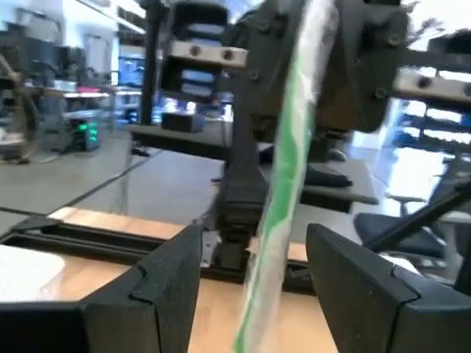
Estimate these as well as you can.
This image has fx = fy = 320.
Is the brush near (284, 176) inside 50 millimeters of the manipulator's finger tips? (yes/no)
yes
